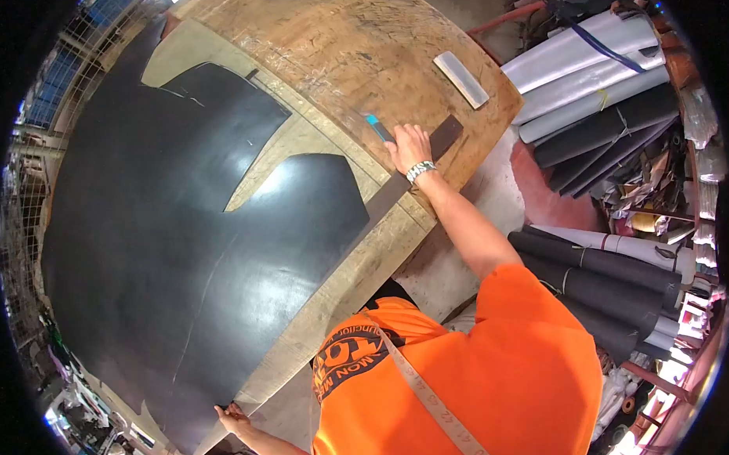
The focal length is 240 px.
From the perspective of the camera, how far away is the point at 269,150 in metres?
0.47

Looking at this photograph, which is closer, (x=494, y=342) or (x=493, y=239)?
(x=494, y=342)

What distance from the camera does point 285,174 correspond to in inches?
19.01

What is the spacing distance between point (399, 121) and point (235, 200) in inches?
16.37

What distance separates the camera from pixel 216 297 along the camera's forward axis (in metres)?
0.47

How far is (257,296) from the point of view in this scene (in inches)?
19.18

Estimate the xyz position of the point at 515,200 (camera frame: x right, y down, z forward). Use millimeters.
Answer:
(1134, -215, 1544)

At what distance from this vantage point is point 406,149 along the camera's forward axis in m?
0.45

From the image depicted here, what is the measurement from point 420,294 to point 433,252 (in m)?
0.28

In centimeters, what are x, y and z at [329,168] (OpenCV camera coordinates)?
(-7.5, -12.6, 50.0)

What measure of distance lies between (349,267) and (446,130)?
403 millimetres

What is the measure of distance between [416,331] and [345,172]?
0.34 m

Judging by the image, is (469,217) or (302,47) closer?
(469,217)

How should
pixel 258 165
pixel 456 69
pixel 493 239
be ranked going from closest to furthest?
pixel 493 239
pixel 258 165
pixel 456 69

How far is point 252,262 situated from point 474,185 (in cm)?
142.2

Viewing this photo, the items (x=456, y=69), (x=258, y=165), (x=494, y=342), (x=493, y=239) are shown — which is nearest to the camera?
(x=494, y=342)

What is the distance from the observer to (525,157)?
1.50 meters

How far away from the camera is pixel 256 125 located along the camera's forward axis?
458mm

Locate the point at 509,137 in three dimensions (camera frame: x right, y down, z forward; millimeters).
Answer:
(1097, -692, 1503)

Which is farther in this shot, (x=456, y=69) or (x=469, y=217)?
(x=456, y=69)

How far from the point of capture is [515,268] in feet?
0.95

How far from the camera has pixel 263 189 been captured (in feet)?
1.56

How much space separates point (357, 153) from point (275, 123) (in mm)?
195
